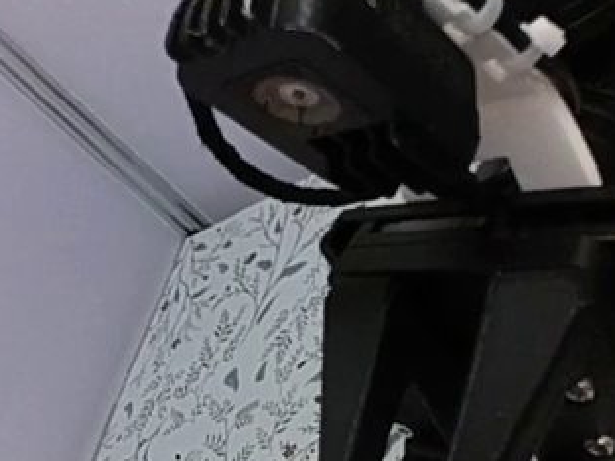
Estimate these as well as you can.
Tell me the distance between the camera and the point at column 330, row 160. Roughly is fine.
0.13 m
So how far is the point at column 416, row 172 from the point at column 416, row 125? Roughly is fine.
0.02 m
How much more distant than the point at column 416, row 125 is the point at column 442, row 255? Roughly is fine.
0.04 m
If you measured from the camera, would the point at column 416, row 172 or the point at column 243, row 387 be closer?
the point at column 416, row 172
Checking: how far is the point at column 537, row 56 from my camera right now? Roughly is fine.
0.12 m
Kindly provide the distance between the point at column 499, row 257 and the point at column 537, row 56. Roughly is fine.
0.04 m
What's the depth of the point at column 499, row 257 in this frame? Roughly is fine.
0.14 m
